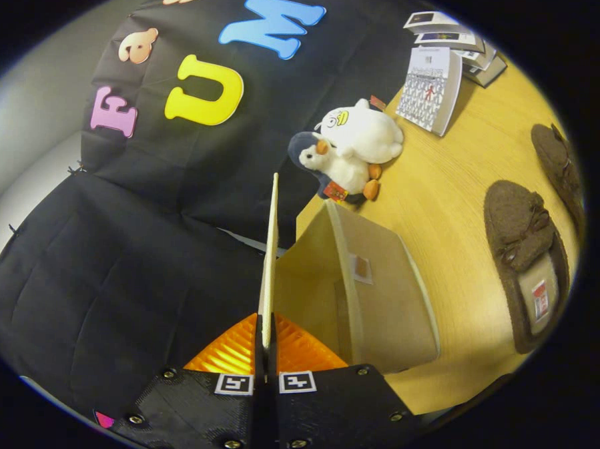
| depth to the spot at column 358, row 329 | 16.1 centimeters. |
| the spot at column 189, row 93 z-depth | 61.2 centimeters. |
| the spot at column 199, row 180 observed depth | 88.4 centimeters. |
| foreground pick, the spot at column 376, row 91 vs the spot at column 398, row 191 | The spot at column 398, row 191. |
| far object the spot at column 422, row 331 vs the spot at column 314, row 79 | The spot at column 314, row 79. |
